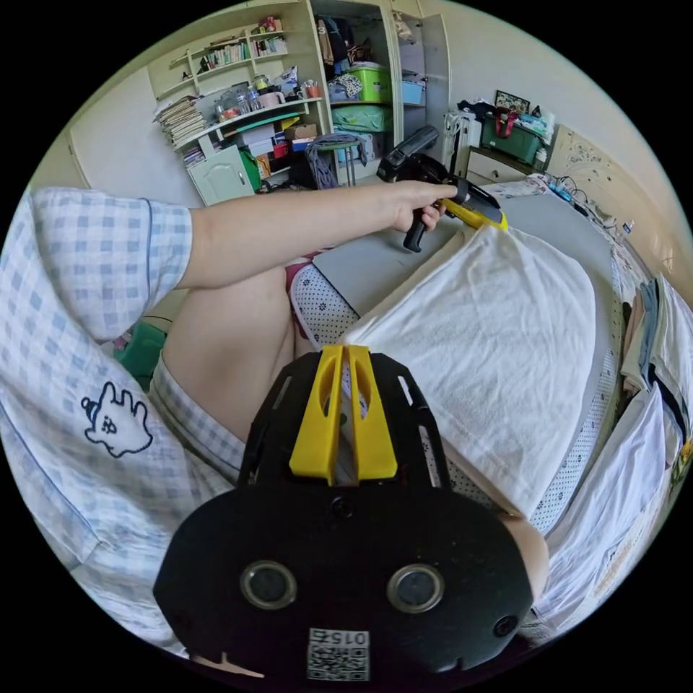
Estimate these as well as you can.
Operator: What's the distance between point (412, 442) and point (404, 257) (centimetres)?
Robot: ~37.6 cm
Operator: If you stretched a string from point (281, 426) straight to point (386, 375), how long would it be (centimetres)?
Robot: ~5.4 cm
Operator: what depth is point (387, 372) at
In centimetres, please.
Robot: ~10.1 cm
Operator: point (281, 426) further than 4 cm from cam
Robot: yes
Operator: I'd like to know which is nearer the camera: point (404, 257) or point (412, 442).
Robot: point (412, 442)
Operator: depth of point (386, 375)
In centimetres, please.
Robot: ~9.9 cm
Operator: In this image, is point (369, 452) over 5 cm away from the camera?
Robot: yes
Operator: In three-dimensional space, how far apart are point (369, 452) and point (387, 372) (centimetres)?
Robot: ~4.5 cm
